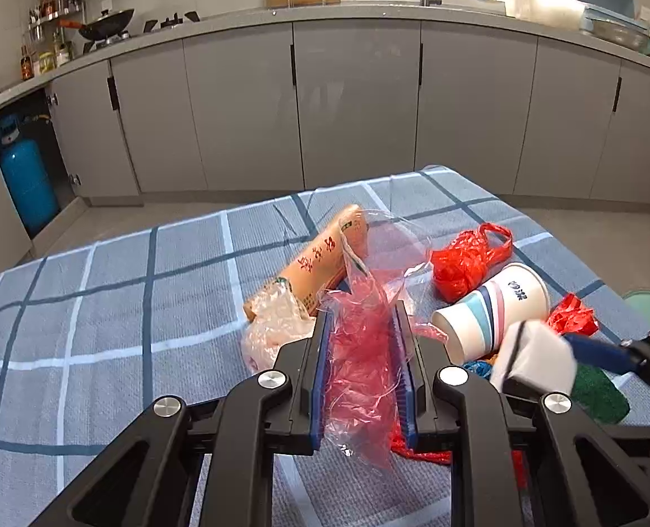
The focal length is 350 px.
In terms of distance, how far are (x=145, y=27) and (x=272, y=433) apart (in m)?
1.682

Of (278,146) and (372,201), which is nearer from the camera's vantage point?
(372,201)

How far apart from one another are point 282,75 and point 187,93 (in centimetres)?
39.0

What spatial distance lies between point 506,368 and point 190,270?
1.101 feet

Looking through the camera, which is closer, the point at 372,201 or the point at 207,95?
the point at 372,201

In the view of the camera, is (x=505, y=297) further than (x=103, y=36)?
No

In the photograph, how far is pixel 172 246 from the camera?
0.419 m

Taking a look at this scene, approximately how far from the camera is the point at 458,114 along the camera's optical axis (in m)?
1.069

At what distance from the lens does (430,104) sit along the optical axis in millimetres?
1062

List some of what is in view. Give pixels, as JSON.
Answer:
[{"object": "pink plastic bag", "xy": [366, 363]}]

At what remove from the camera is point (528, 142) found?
1085mm

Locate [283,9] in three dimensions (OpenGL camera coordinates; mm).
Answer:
(-155, 814, -899)

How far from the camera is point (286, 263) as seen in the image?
38.0cm

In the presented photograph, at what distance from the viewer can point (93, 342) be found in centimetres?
30.2

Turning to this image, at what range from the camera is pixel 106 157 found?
134.9 centimetres

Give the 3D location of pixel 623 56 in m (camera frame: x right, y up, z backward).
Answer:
(1.109, 0.749, -0.742)

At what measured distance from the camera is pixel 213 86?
3.639 ft

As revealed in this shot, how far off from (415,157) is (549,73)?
615 millimetres
